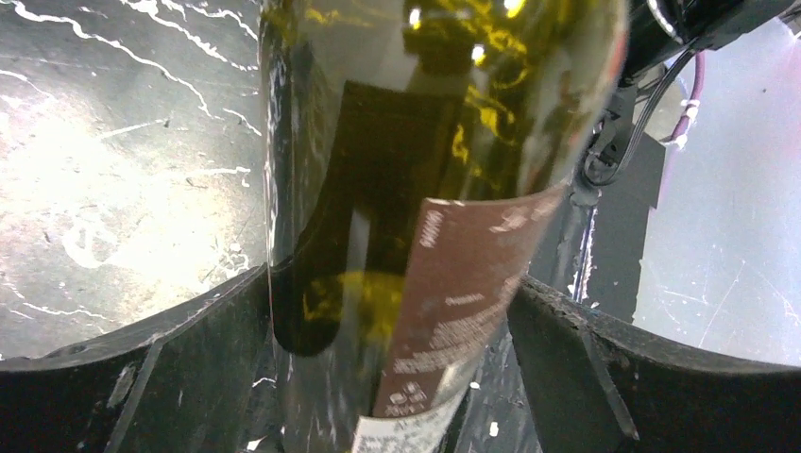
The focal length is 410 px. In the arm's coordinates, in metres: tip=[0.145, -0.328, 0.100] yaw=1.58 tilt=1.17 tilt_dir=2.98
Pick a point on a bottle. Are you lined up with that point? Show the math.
Bottle: at (396, 186)
Where the gripper would land if lowered vertically: (386, 279)
Error right in the image ≈ -0.027 m, ignoring height (the point only appears right of the landing spot because of the viewpoint)
Error up in the image ≈ 0.006 m
Image right, in the arm's axes = (cos(yaw), sin(yaw)) = (cos(1.58), sin(1.58)) = (-0.009, 1.000)
Image up, in the arm's axes = (-sin(yaw), cos(yaw)) = (-1.000, -0.009)
Move = error right × image right + error up × image up = -0.027 × (-0.009, 1.000) + 0.006 × (-1.000, -0.009) = (-0.006, -0.027) m
Goal = tip + move = (0.145, -0.328) + (-0.006, -0.027) = (0.139, -0.355) m
Distance to move = √((-0.006)² + (-0.027)²) = 0.028 m
Lined up (within 0.02 m)? 0.028 ≥ 0.02, so no
